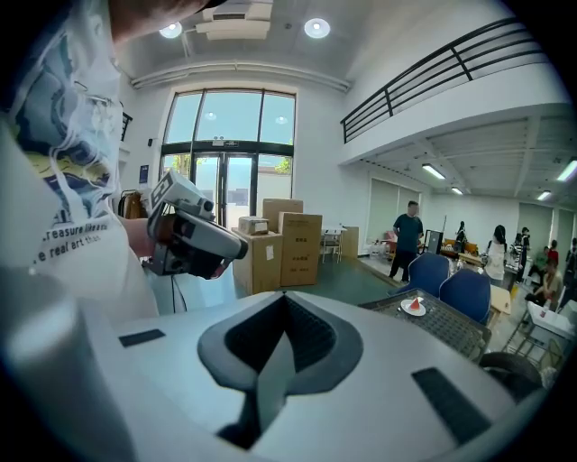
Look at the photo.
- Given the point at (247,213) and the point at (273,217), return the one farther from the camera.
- the point at (247,213)
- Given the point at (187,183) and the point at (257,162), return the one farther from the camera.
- the point at (257,162)
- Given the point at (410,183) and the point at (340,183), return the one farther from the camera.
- the point at (410,183)
